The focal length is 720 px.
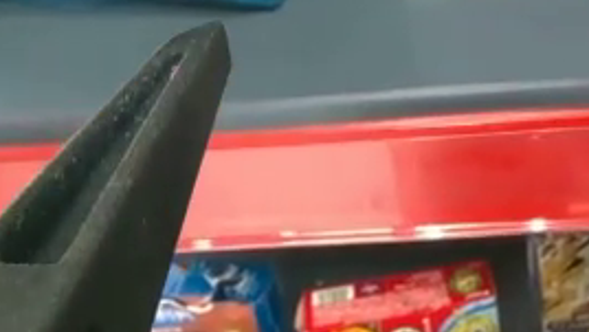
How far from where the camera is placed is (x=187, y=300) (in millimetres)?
583

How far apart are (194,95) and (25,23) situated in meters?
0.24

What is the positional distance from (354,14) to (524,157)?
0.10 m

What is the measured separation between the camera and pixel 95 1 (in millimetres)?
329

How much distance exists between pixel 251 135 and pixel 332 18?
65 millimetres

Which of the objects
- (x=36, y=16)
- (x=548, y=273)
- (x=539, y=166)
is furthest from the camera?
(x=548, y=273)

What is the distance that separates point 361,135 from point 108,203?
156 millimetres

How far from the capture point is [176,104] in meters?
0.11

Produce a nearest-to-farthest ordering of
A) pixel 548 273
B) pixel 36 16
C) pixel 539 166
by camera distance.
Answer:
pixel 539 166
pixel 36 16
pixel 548 273

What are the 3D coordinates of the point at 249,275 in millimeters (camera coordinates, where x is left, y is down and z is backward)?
(30, 83, -592)

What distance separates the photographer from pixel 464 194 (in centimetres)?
23.9

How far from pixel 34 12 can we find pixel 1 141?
0.254 ft

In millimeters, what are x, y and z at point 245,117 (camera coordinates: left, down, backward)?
(15, -17, -256)

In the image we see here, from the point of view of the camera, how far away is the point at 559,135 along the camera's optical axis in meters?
0.22

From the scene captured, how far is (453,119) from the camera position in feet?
0.76

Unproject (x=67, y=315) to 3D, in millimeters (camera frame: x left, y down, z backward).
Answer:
(21, 14, -80)

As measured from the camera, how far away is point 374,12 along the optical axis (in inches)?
11.18

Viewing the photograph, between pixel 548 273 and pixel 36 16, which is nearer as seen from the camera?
pixel 36 16

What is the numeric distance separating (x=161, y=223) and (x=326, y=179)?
14.7cm

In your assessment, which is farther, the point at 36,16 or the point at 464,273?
the point at 464,273

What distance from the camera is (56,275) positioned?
0.08 m

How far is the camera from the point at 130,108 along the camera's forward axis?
105mm

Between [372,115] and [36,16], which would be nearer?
[372,115]
